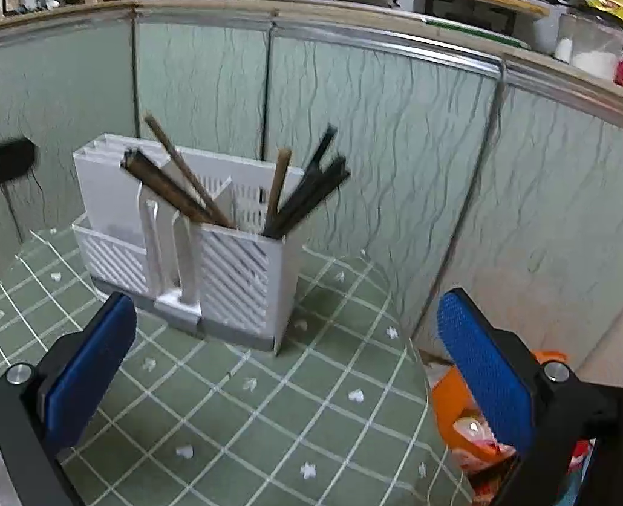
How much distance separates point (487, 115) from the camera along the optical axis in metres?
0.54

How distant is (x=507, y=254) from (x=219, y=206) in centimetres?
55.5

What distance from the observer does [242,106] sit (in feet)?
2.50

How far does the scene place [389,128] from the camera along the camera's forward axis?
64.3 cm

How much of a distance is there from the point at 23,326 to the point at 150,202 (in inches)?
9.81

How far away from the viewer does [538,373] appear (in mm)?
73

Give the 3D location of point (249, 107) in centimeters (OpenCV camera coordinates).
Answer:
(-13.3, -31.3, 75.5)

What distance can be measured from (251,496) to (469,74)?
638mm

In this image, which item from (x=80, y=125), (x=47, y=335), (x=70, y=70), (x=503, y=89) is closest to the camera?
(x=47, y=335)

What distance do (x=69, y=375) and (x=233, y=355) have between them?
32.5 centimetres

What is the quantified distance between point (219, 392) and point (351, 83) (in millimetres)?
555

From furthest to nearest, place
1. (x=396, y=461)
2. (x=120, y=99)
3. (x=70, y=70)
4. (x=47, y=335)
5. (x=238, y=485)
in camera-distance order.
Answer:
(x=120, y=99)
(x=70, y=70)
(x=47, y=335)
(x=396, y=461)
(x=238, y=485)

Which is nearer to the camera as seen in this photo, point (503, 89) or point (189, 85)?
point (503, 89)

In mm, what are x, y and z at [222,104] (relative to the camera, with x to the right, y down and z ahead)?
(-202, -337, 784)

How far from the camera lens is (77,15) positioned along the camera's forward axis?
61.4 cm

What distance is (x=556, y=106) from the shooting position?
1.531ft

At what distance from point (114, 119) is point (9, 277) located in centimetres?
65.9

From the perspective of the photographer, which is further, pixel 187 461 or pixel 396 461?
pixel 396 461

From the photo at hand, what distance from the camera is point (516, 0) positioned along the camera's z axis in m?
0.53

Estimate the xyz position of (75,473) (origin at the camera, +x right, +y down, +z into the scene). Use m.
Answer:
(-0.201, 0.211, 0.241)

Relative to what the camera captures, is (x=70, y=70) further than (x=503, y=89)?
Yes

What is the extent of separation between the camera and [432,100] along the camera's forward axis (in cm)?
57.7

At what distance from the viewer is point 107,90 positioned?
815 mm
